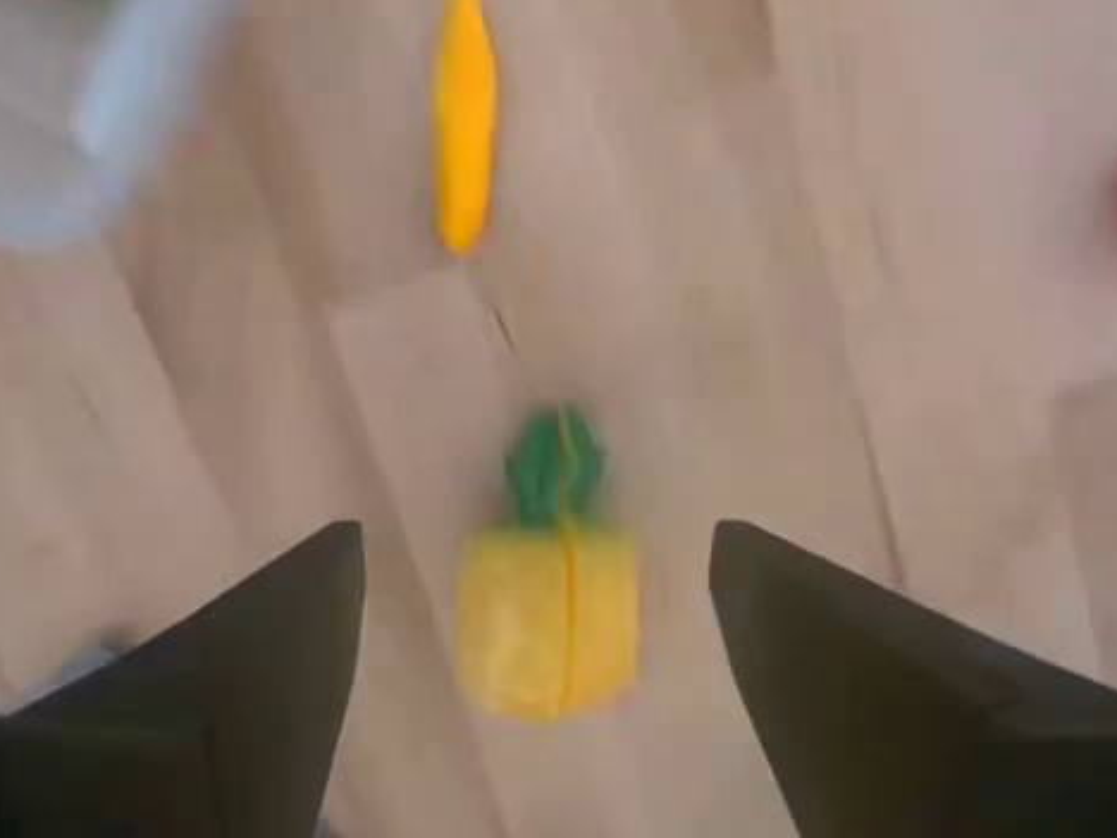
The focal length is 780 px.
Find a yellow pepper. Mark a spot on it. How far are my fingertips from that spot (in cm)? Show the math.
Where the fingertips would meet: pixel (552, 545), depth ≈ 10.9 cm
Yellow pepper: pixel (468, 65), depth ≈ 18.6 cm
Ahead = object depth - fingertip depth = 18.6 - 10.9 = 7.7 cm
Right of the fingertips ≈ -1.2 cm
Down from the fingertips ≈ -10.2 cm
Distance = sqrt(ahead^2 + right^2 + down^2) = sqrt(7.7^2 + (-1.2)^2 + (-10.2)^2) = 12.8 cm
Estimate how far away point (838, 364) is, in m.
0.21
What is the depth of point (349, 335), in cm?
21.2
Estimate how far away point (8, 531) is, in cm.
23.1
